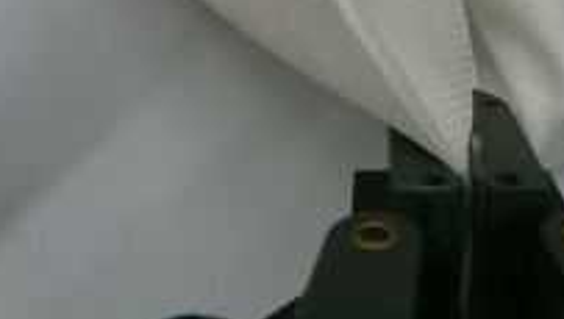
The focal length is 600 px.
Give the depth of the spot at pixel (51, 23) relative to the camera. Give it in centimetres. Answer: 17 cm
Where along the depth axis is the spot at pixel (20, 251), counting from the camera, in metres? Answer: 0.14 m
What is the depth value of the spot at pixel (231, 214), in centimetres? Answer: 15 cm
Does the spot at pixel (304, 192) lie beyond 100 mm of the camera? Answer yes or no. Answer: yes
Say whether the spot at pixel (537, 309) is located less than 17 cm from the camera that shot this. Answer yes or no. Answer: yes
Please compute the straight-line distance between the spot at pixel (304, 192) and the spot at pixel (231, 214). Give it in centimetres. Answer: 2 cm
